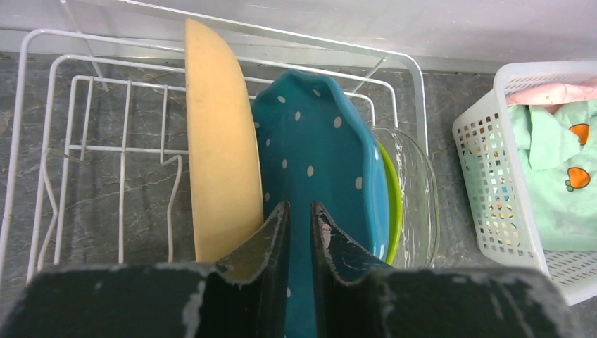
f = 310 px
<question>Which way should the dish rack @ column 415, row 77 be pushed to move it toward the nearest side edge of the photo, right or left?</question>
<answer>right</answer>
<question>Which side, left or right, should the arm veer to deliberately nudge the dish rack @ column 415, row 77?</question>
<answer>right</answer>
